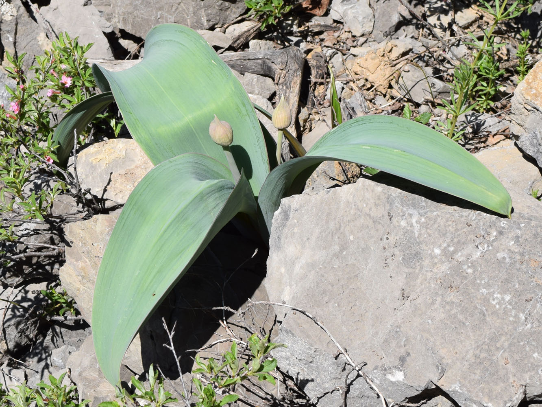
Does the gap between the lens and the broad green leaf @ x=392, y=158 exceed 84 centimetres? Return a boolean.

false

Which has the larger depth value, the tan rock @ x=112, y=168 or pixel x=348, y=338?

the tan rock @ x=112, y=168

Determine whether pixel x=312, y=295 or the rock @ x=85, y=258 is closer to the camera.

pixel x=312, y=295

Does the gap between the lens and the green stem @ x=232, y=164 exceed 92 centimetres? Return a boolean.

false

What distance is there between the rock @ x=85, y=258 and the broad green leaf @ x=392, y=158? No need to be exact.

roughly 33 centimetres

How far does the camera sit from pixel x=449, y=275? No need to be exact.

roughly 59 centimetres

What's the depth to pixel x=345, y=138? No need to be exact.

roughly 62 centimetres

